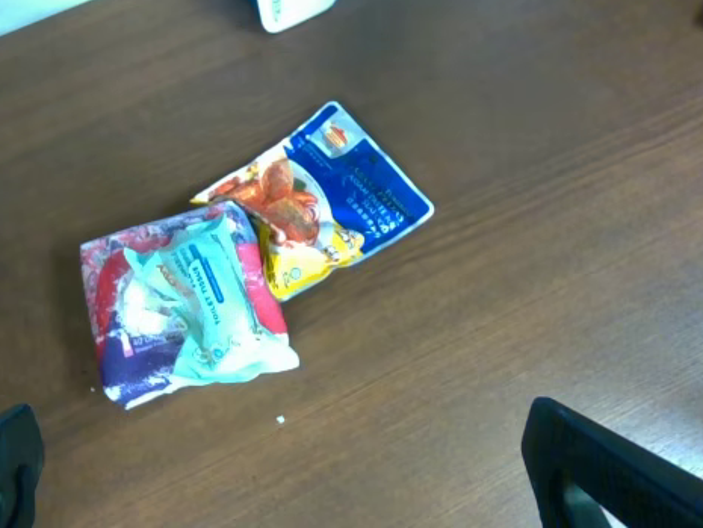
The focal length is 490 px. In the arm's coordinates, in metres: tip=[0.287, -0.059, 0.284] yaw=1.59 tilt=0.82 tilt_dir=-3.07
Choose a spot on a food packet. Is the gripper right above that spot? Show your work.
Food packet: at (330, 195)
Going straight down, the gripper lands at: (303, 440)
Gap right in the image ≈ 0.023 m
Gap up in the image ≈ 0.196 m
Image right, in the arm's axes = (cos(yaw), sin(yaw)) = (cos(1.59), sin(1.59)) = (-0.019, 1.000)
Image up, in the arm's axes = (-sin(yaw), cos(yaw)) = (-1.000, -0.019)
Move = gap right * image right + gap up * image up = 0.023 * (-0.019, 1.000) + 0.196 * (-1.000, -0.019) = (-0.196, 0.019) m
New position = tip + move = (0.287, -0.059) + (-0.196, 0.019) = (0.091, -0.040) m
Length of the move = sqrt((-0.196)^2 + 0.019^2) = 0.197 m
Lined up (within 0.02 m)? 0.197 >= 0.02, so no
